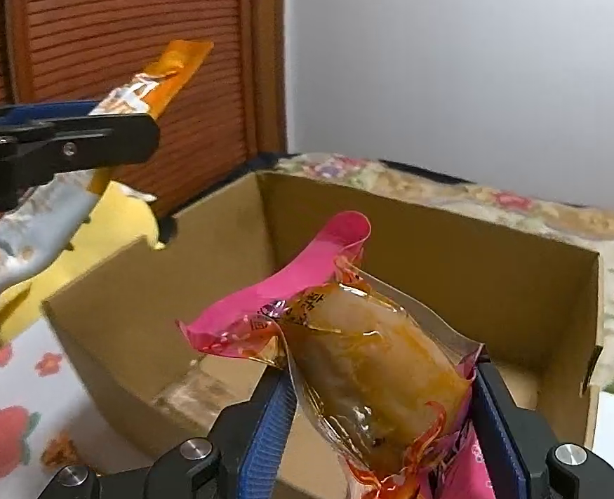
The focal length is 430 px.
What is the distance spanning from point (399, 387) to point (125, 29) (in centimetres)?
98.0

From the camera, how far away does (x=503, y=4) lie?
59.48 inches

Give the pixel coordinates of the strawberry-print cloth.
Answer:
(1, 445)

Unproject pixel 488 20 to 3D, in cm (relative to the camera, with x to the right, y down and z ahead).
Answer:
(75.6, -102.4, 158.2)

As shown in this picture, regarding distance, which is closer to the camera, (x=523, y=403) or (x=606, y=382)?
(x=523, y=403)

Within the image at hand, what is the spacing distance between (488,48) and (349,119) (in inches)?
32.40

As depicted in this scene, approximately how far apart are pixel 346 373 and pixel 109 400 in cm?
19.6

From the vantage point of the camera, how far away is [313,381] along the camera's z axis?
10.4 centimetres

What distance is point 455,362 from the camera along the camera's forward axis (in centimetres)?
10.5

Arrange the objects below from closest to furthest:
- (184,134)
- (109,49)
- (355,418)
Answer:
(355,418)
(109,49)
(184,134)

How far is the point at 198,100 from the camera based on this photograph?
107.2cm

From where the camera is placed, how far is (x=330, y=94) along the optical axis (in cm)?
218.6

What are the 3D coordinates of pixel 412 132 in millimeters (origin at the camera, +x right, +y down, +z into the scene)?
(515, -585, 2053)

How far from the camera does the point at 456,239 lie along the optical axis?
31.1 centimetres

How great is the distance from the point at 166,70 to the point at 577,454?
0.190 meters

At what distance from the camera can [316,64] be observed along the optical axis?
215.1 centimetres

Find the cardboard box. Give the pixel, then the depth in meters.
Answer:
[542,276], 0.281 meters

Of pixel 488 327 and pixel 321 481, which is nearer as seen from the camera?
pixel 321 481

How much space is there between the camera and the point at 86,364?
21.7 centimetres
